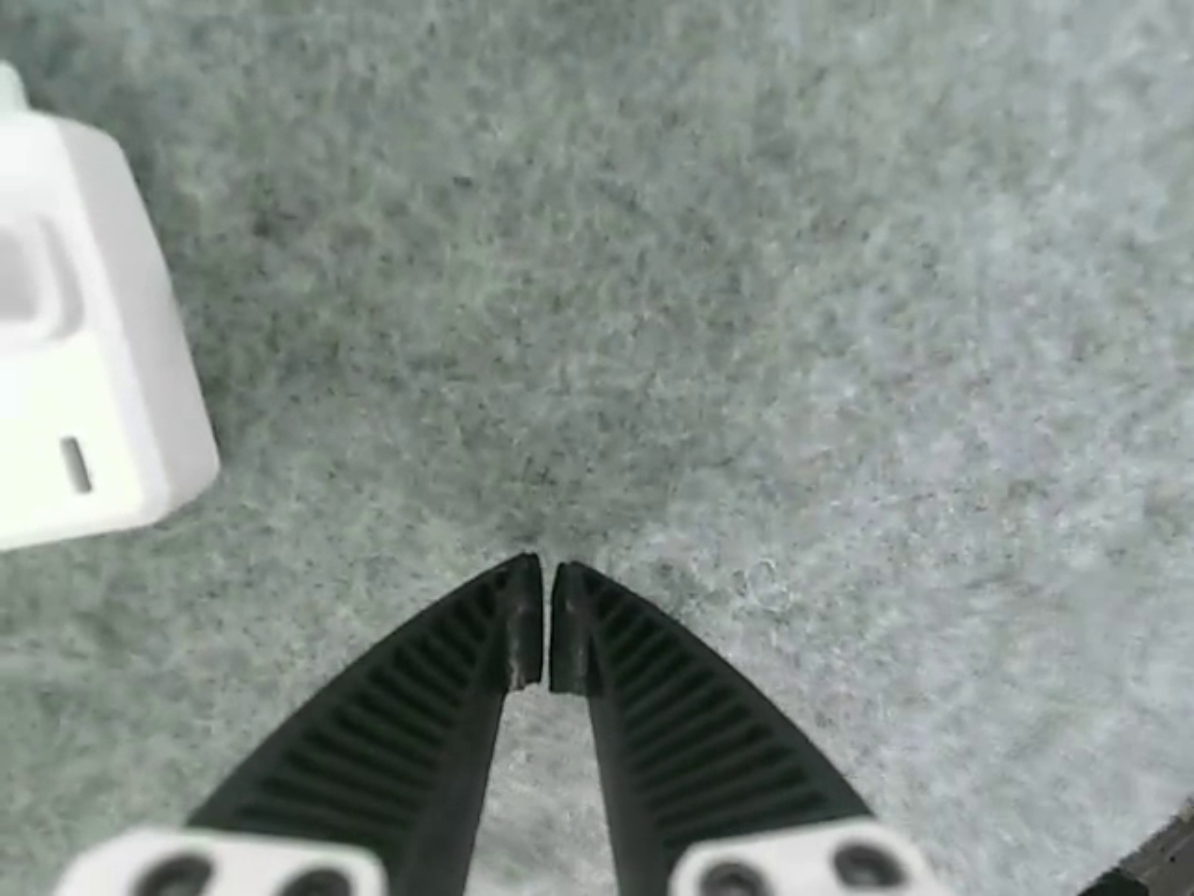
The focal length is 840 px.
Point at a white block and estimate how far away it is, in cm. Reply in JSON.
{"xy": [77, 372], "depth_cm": 11.6}
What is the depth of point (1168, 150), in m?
0.150
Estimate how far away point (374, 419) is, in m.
0.149
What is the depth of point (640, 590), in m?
0.163
